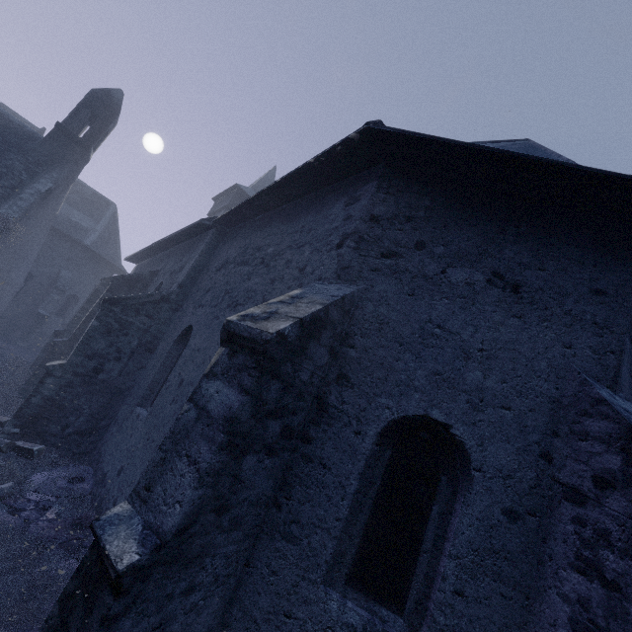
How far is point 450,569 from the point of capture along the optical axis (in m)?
2.97

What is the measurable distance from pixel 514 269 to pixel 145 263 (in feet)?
56.5

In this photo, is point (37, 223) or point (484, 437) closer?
point (484, 437)

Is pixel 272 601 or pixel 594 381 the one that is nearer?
pixel 272 601

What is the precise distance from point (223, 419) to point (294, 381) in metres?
0.82

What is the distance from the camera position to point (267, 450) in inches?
120

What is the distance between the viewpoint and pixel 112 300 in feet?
25.4

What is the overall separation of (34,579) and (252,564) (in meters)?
3.34

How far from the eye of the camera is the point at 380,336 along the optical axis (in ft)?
12.6

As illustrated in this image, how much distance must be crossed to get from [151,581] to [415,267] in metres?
3.99

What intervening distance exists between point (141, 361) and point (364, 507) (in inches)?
276

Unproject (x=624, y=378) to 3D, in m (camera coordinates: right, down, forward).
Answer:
(3.48, 0.71, 3.56)

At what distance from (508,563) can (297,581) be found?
199 centimetres

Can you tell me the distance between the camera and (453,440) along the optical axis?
134 inches

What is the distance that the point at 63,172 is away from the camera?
12758 millimetres

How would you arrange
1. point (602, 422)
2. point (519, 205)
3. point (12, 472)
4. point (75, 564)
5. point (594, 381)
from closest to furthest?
point (602, 422)
point (594, 381)
point (519, 205)
point (75, 564)
point (12, 472)

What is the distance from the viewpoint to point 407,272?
13.4 ft

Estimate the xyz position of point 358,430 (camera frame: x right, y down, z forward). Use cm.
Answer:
(48, 126, 350)

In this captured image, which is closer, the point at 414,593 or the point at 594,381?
the point at 414,593

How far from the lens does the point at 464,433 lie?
3.36 m

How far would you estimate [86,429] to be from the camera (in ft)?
24.7

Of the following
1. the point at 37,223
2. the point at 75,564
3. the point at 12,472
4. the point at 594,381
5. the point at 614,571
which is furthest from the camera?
the point at 37,223

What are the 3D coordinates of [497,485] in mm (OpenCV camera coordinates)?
(1809, 1691, 3154)
